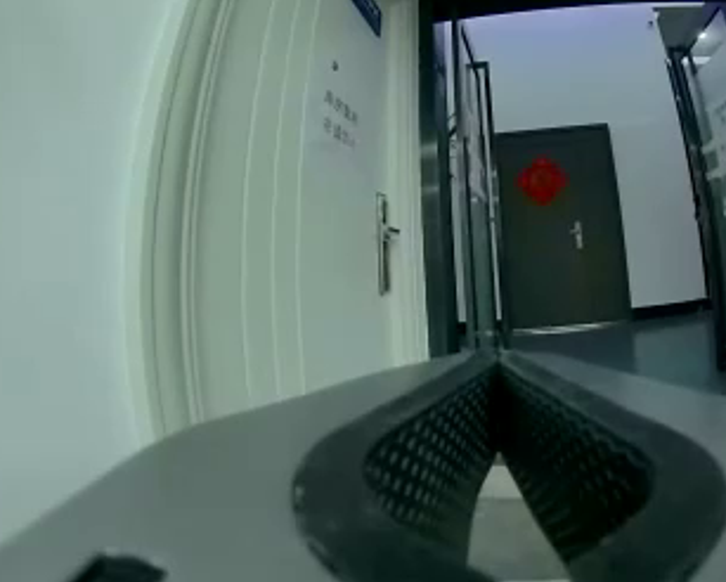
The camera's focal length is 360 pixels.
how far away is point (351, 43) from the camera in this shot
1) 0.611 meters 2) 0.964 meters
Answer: 2)
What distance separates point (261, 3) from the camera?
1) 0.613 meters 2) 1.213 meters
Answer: 1)
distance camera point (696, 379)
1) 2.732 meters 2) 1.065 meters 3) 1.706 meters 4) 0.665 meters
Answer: 3)
